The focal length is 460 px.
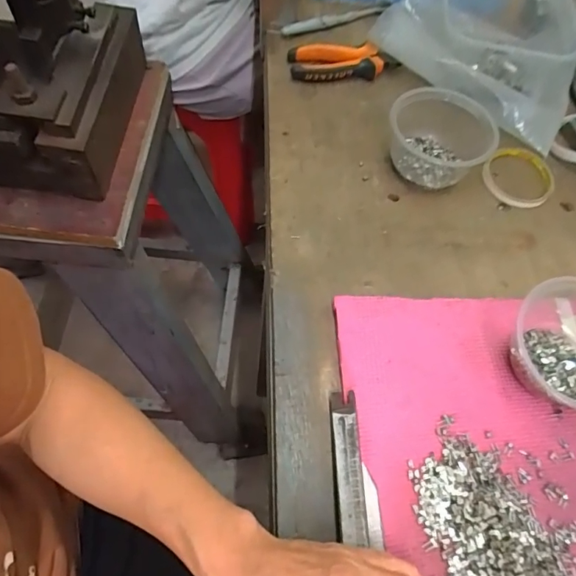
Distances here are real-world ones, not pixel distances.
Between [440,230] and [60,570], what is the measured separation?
47.7 centimetres

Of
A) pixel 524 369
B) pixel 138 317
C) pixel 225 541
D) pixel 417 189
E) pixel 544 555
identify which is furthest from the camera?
pixel 138 317

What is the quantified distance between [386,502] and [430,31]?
0.628 metres

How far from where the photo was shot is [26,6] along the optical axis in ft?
1.459

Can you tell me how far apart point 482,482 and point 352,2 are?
68.3cm

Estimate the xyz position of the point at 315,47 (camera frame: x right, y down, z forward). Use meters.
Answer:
(0.036, -0.306, 0.593)

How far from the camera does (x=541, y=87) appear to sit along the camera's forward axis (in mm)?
588

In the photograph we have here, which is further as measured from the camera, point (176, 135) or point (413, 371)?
point (176, 135)

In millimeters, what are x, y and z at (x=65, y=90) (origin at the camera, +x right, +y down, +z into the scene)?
(-220, -195, 462)

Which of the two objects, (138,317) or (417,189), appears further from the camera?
(138,317)

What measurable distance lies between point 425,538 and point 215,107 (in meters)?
0.815

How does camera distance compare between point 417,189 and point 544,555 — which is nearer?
point 544,555

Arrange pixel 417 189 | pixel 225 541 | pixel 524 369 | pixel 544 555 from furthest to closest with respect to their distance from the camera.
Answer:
1. pixel 417 189
2. pixel 524 369
3. pixel 544 555
4. pixel 225 541

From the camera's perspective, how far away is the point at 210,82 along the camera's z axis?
843 mm

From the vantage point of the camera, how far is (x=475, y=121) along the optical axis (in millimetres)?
526

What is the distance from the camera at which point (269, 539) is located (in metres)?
0.308

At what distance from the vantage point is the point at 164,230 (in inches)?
51.19

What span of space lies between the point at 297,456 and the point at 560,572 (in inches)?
8.26

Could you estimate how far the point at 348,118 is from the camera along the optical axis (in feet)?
1.858

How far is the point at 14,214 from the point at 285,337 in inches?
12.86

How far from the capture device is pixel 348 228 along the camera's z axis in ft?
1.596

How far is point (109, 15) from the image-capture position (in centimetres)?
54.4

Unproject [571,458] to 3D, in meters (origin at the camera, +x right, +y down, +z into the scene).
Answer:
(0.237, 0.143, 0.373)
